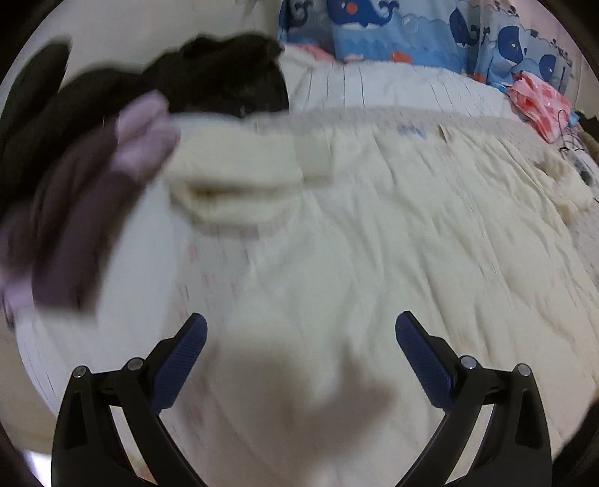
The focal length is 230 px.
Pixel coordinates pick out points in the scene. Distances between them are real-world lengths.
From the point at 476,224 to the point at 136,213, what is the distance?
0.432 meters

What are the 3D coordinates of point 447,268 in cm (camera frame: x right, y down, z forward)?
(15.6, 1.8, 20.6)

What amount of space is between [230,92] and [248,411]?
62.9 centimetres

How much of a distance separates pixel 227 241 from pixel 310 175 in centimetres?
15.2

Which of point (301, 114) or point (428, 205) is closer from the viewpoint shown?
point (428, 205)

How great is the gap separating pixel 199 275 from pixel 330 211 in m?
0.172

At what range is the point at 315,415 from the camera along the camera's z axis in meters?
0.153

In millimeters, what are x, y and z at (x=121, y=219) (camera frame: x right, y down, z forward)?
(-216, -37, 215)

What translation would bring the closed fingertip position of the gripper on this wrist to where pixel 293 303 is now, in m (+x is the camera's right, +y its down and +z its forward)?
(-0.006, 0.017, 0.091)

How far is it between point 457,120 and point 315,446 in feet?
2.328

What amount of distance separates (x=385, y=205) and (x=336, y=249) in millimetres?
86

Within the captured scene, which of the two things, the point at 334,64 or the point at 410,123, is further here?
the point at 334,64

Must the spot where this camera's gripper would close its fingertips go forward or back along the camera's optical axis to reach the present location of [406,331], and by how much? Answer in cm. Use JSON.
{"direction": "back", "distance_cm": 3.2}

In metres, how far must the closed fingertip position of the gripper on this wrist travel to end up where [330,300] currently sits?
0.092

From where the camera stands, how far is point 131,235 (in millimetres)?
221

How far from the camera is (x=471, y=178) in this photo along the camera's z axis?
29.0cm

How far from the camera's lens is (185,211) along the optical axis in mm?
277

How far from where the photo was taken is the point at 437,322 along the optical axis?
0.180 m

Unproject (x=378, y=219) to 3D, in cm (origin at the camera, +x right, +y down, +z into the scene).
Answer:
(9.2, -3.6, 25.7)

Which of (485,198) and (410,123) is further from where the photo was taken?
(410,123)

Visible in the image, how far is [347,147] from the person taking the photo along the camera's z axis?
362 mm

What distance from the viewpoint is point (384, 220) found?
0.254m

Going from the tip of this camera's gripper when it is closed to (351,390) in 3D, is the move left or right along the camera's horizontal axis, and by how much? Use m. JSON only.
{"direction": "right", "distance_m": 0.043}

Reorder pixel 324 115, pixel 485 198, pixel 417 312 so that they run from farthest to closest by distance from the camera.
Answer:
pixel 324 115 > pixel 485 198 > pixel 417 312

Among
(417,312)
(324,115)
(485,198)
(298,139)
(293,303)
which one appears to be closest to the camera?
(417,312)

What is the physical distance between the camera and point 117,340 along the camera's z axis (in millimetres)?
167

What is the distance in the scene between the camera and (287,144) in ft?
1.186
